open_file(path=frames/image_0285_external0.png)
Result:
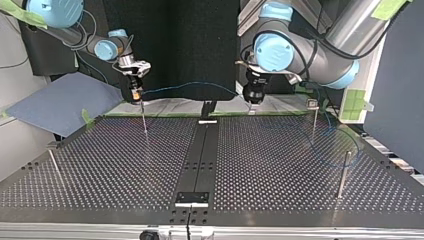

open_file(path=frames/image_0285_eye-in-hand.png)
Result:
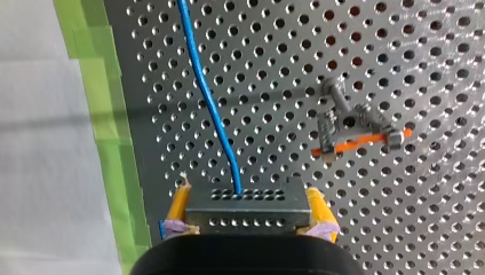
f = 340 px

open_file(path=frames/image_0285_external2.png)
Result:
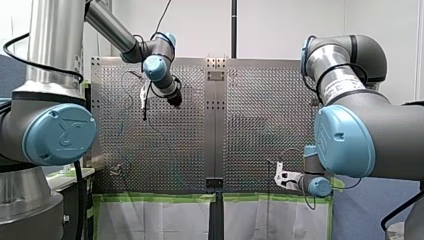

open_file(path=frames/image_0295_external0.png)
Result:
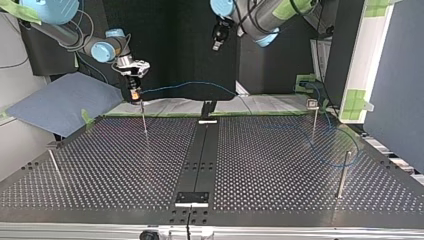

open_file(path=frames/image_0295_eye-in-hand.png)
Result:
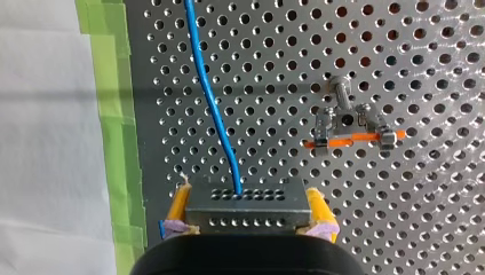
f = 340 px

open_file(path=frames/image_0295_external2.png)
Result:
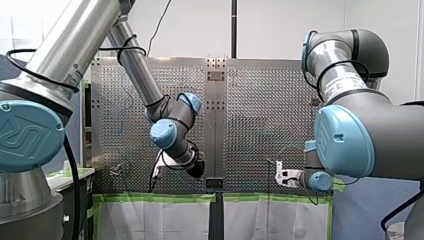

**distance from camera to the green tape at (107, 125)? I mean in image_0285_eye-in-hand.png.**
Roughly 35 cm from the viewpoint.

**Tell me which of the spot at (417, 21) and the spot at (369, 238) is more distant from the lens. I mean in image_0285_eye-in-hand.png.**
It's the spot at (369, 238).

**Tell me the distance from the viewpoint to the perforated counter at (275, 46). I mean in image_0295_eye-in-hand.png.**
Around 30 cm.

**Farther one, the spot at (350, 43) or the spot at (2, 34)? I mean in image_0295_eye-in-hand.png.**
The spot at (2, 34) is farther.

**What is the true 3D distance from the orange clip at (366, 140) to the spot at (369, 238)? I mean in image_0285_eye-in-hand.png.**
Straight line: 22 cm.

